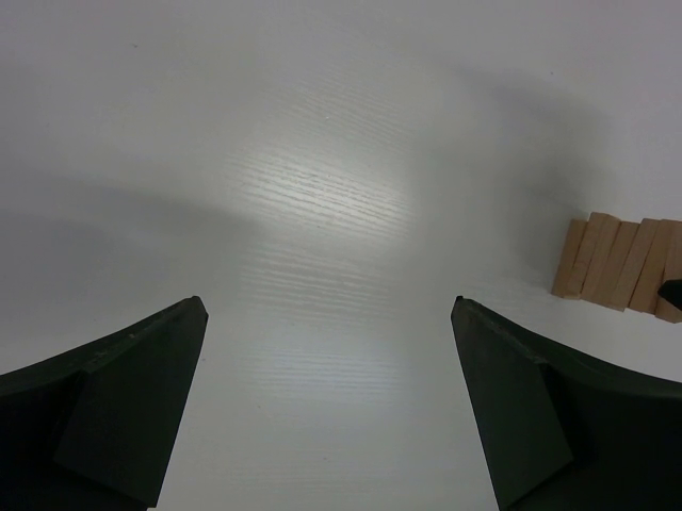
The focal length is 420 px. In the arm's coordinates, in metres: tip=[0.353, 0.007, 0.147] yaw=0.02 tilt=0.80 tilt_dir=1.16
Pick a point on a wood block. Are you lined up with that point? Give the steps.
Wood block: at (577, 229)
Going straight down, the gripper lands at: (251, 253)
Offset right in the image ≈ 0.296 m
Offset up in the image ≈ 0.003 m
Image right, in the arm's axes = (cos(yaw), sin(yaw)) = (cos(0.02), sin(0.02)) = (1.000, 0.020)
Image up, in the arm's axes = (-sin(yaw), cos(yaw)) = (-0.020, 1.000)
Move = offset right × image right + offset up × image up = 0.296 × (1.000, 0.020) + 0.003 × (-0.020, 1.000) = (0.296, 0.009) m
New position = tip + move = (0.353, 0.007) + (0.296, 0.009) = (0.649, 0.016) m
Length of the move = √(0.296² + 0.009²) = 0.296 m
Lined up (within 0.02 m)? 0.296 ≥ 0.02, so no
